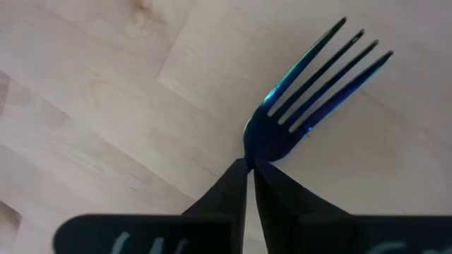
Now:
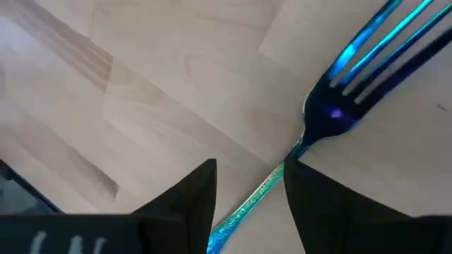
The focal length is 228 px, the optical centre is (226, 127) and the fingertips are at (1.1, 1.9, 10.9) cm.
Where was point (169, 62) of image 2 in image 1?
[73, 87]
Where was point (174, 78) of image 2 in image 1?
[79, 104]
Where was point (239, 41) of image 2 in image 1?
[139, 71]
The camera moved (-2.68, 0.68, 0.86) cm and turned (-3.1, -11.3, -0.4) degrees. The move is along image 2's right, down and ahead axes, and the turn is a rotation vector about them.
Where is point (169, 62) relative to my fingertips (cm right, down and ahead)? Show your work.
Same point in image 1: (73, 87)
Lens distortion: small
Without the rotation = (73, 87) rotated by (3.1, 11.3, 0.4) degrees = (130, 78)
Disparity in x = 130 - 169 = -39 px
Pixels from centre = 130 - 226 = -96 px
Depth = (focal length * move right - pixels from centre * move ahead) / disparity = (228 * (-2.68) - (-96) * 0.86) / (-39) = (-611.04 - (-82.56)) / (-39) = -528.48 / (-39) = 13.6 cm
Right of the camera = (x - centre x) * depth / focal length = (169 - 226) * 13.6 / 228 = -3.4 cm
Down from the camera = (y - centre y) * depth / focal length = (62 - 127) * 13.6 / 228 = -3.9 cm
Offset = (right, down, depth) - fingertips = (-3.4, -3.9, 13.6) - (1.1, 1.9, 10.9) = (-4.5, -5.8, 2.7) cm
Is that point where the fingertips would close? no
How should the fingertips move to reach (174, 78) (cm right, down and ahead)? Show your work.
Same point in image 1: (79, 104)
Lens distortion: small
Without the rotation = (79, 104) rotated by (3.1, 11.3, 0.4) degrees = (136, 93)
Disparity in x = 136 - 174 = -38 px
Pixels from centre = 136 - 226 = -90 px
Depth = (focal length * move right - pixels from centre * move ahead) / disparity = (228 * (-2.68) - (-90) * 0.86) / (-38) = (-611.04 - (-77.4)) / (-38) = -533.64 / (-38) = 14.0 cm
Right of the camera = (x - centre x) * depth / focal length = (174 - 226) * 14.0 / 228 = -3.2 cm
Down from the camera = (y - centre y) * depth / focal length = (78 - 127) * 14.0 / 228 = -3.0 cm
Offset = (right, down, depth) - fingertips = (-3.2, -3.0, 14.0) - (1.1, 1.9, 10.9) = (-4.3, -4.9, 3.1) cm
Is that point where the fingertips would close? no
